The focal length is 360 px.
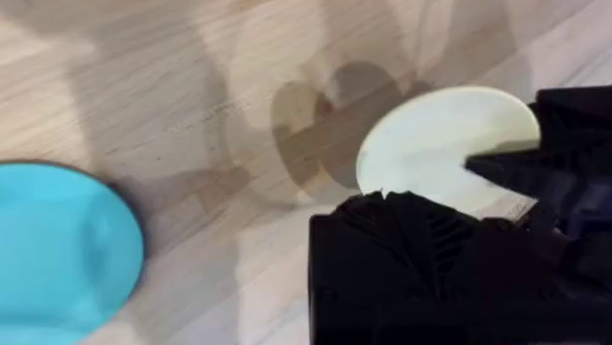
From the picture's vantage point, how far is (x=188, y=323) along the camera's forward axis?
26.7 centimetres

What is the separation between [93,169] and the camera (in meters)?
0.204

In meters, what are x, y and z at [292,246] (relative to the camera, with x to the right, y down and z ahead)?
(-0.011, 0.062, 0.302)

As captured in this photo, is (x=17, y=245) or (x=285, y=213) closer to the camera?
(x=17, y=245)

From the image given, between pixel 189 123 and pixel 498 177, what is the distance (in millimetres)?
201

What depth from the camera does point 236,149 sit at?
249mm

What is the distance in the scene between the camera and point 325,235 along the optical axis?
0.153 metres

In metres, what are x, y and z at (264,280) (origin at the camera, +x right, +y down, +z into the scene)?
(-0.034, 0.089, 0.296)

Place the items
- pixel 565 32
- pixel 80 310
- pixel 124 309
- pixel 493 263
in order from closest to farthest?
1. pixel 493 263
2. pixel 80 310
3. pixel 124 309
4. pixel 565 32

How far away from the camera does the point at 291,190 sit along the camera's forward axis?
0.937 ft

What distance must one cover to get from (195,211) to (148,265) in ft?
0.152

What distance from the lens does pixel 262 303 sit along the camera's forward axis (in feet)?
0.988

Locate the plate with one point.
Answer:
[438,149]

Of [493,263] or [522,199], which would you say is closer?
[493,263]

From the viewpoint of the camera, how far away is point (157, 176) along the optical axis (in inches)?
8.86

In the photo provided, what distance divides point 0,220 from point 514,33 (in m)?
0.469

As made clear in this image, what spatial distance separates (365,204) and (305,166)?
4.59 inches

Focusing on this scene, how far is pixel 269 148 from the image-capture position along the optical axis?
0.264m
